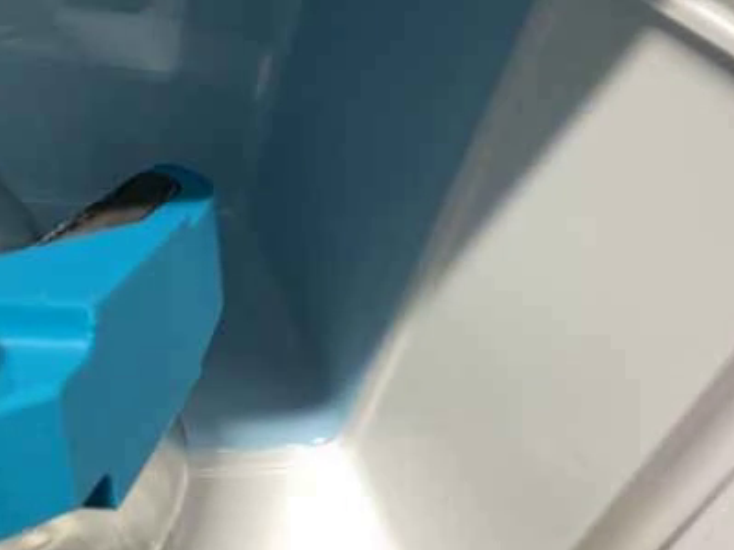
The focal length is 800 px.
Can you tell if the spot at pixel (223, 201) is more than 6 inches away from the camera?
yes
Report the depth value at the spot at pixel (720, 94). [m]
0.135 metres
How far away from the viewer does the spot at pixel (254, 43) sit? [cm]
26.7 centimetres
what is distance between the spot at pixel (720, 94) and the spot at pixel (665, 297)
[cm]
3.4 centimetres
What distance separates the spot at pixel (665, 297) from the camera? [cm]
14.3 centimetres
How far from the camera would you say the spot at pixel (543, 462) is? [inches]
6.6 inches
